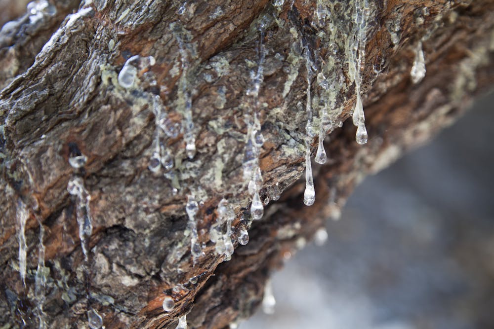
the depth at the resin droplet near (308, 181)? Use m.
Roughly 0.303 metres from the viewpoint.

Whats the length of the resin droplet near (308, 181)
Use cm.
I'd say 2.9 centimetres.

